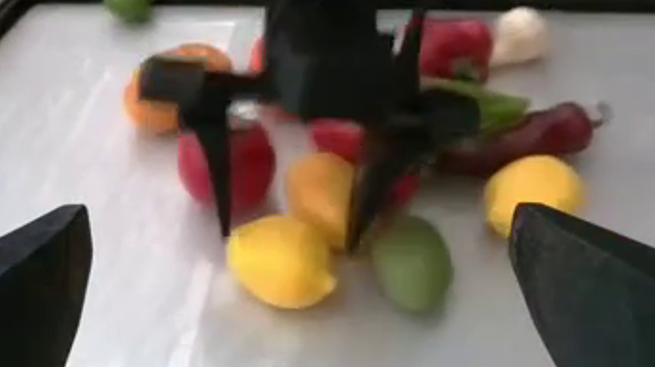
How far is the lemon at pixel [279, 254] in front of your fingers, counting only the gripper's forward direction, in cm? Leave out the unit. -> 20.7
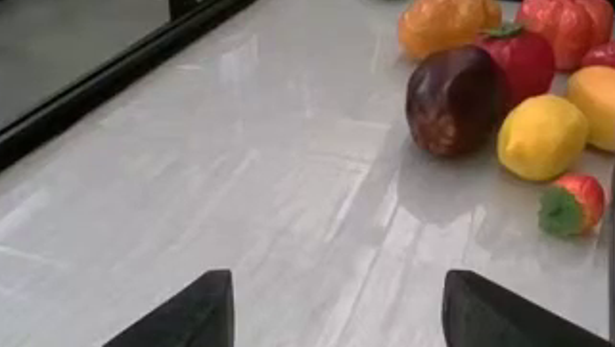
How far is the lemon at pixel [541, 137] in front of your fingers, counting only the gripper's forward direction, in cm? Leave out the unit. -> 27.4
